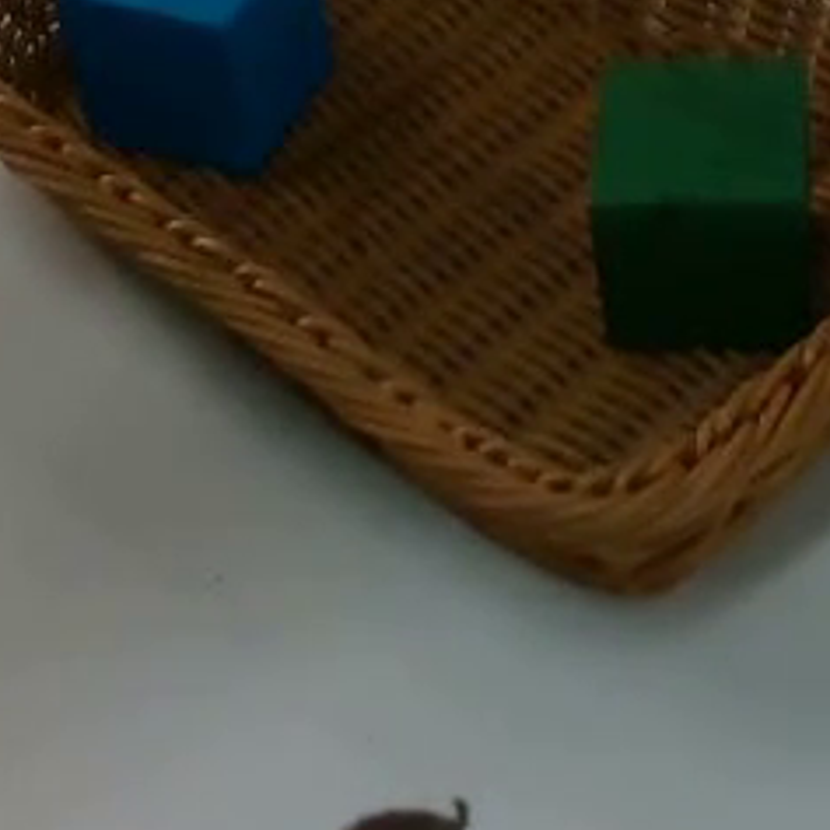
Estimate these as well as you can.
Is the green cube near (698, 138) wider than 85mm across? Return JSON.

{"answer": false}

Could you check if the green cube near (698, 138) is to the left or right of the blue cube near (194, 19) in this image? Return JSON.

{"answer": "right"}

